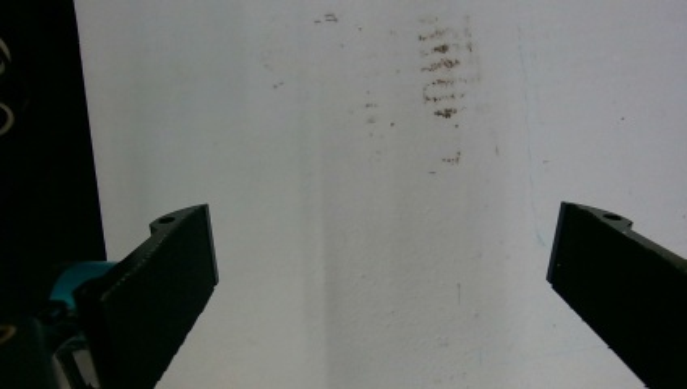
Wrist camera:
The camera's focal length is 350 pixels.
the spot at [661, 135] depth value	271mm.
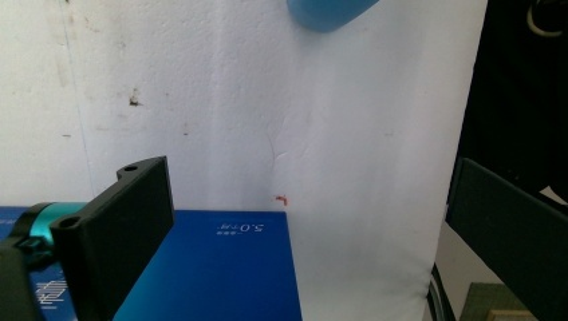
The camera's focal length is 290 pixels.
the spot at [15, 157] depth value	218mm.
